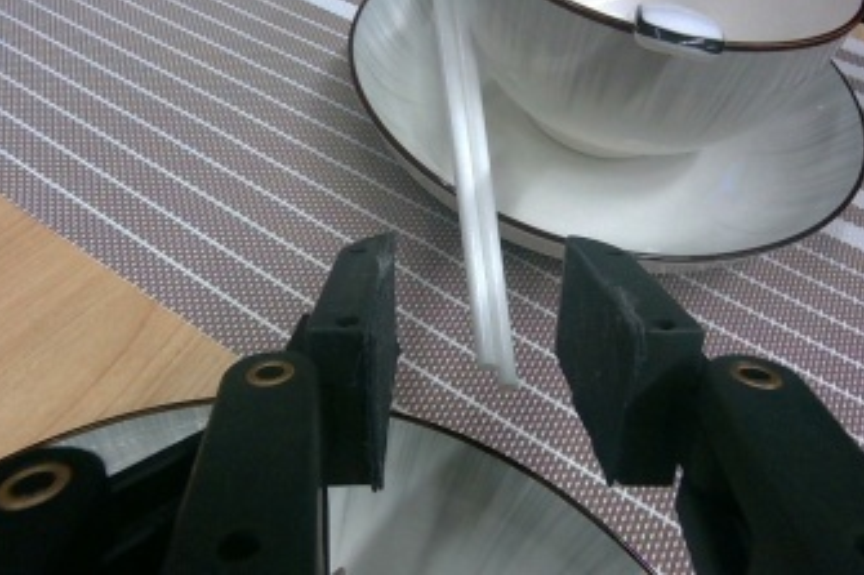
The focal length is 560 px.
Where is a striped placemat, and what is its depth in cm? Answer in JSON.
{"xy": [137, 94], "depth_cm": 21.4}
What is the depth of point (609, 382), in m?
0.08
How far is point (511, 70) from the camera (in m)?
0.16
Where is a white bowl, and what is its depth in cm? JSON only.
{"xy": [604, 32], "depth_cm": 13.5}
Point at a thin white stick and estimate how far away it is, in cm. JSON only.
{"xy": [493, 349], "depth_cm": 12.2}
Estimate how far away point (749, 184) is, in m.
0.20
